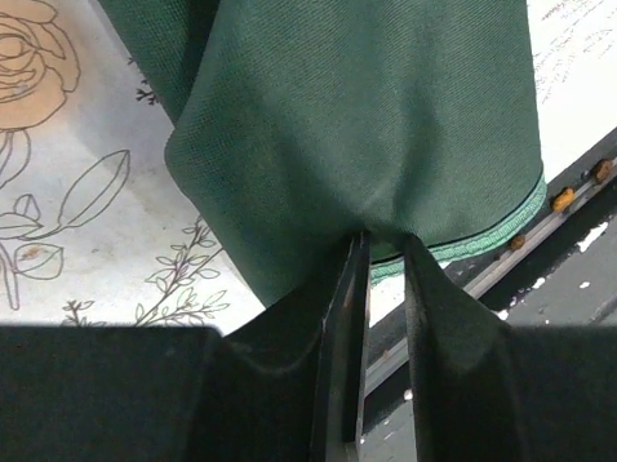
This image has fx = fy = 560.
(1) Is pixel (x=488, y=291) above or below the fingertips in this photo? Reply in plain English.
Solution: Pixel (x=488, y=291) appears below the fingertips in the photo.
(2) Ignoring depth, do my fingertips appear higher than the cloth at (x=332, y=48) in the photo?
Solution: No.
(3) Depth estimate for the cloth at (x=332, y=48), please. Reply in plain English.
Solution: The range from the camera to the cloth is 11.6 centimetres.
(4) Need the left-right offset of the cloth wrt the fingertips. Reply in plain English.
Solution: The lateral offset of the cloth from the gripper fingertips is 1.0 centimetres left.
